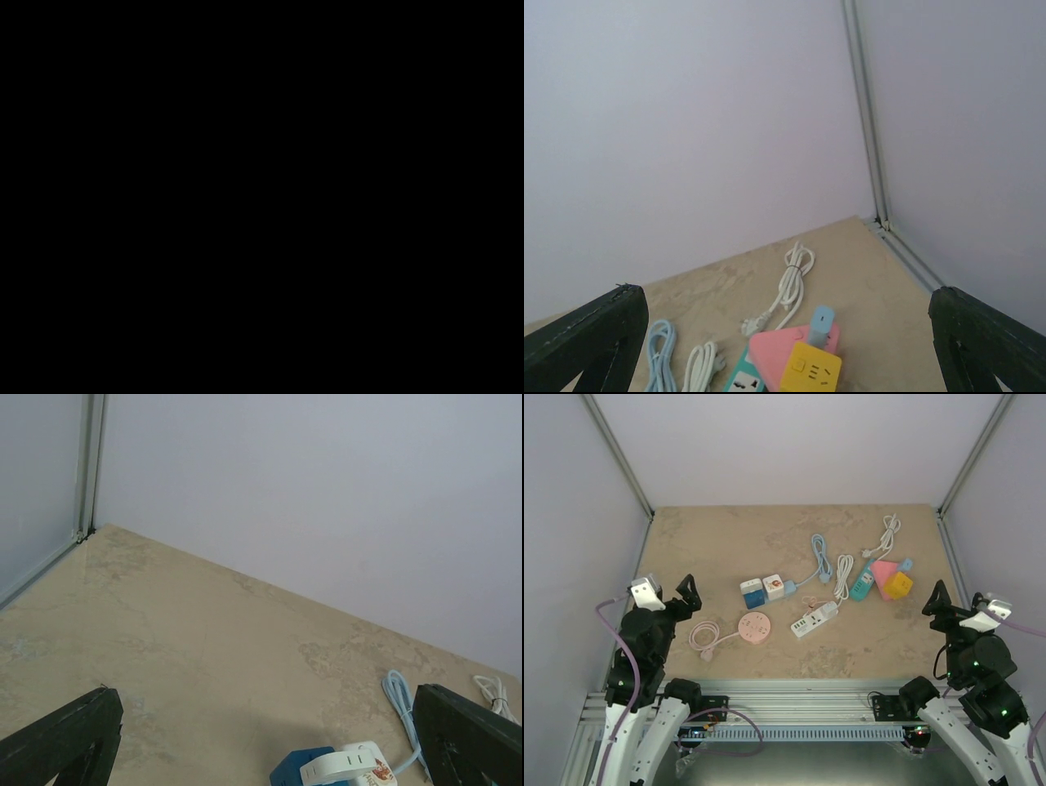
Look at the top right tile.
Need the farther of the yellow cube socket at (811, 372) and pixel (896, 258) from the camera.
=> Pixel (896, 258)
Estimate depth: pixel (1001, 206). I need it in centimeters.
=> ~39.6 centimeters
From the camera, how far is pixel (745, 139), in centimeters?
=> ~67.4 centimeters
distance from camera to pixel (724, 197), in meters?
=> ~0.717 meters
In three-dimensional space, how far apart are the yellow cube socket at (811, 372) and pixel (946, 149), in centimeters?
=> ~35.8 centimeters
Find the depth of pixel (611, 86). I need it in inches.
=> ~23.2 inches
